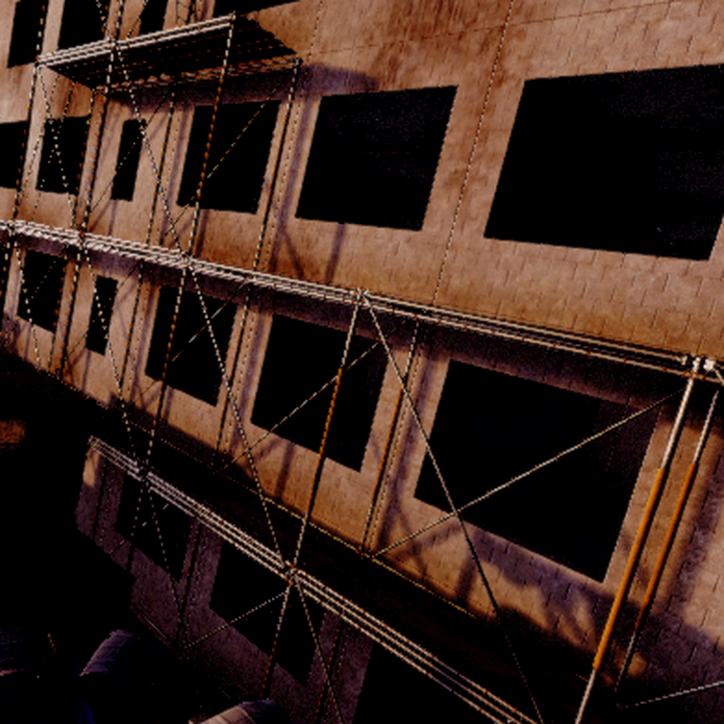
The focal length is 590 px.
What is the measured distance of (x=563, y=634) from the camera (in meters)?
7.50

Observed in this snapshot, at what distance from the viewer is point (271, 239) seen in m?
11.7

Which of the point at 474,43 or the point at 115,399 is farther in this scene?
the point at 115,399

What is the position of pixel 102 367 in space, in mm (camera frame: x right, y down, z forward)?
(-6829, 189, 15259)

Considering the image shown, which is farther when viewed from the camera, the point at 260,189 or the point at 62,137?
the point at 62,137

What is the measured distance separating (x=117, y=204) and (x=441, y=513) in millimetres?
11897

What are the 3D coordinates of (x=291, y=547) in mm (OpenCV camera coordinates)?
(-1104, 2878, 8890)

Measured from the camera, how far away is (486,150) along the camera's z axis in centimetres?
898

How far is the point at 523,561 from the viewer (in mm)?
7936

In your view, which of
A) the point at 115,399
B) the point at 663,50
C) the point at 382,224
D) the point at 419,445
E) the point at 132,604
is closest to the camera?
the point at 663,50

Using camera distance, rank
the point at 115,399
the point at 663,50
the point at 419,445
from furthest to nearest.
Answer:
the point at 115,399, the point at 419,445, the point at 663,50

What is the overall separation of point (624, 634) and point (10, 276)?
2032cm

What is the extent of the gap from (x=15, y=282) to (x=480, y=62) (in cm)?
1653

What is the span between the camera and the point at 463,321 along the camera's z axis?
339 inches

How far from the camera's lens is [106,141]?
633 inches

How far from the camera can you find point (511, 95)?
8824 mm

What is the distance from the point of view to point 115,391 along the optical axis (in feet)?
48.4

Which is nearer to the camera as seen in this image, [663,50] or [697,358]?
[697,358]

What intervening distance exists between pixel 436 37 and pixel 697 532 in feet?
26.3

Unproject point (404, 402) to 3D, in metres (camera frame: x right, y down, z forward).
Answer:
(0.65, 0.68, 9.38)

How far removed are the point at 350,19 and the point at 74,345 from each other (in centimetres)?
1099

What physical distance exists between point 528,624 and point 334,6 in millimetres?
10811

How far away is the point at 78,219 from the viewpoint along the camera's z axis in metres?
16.7
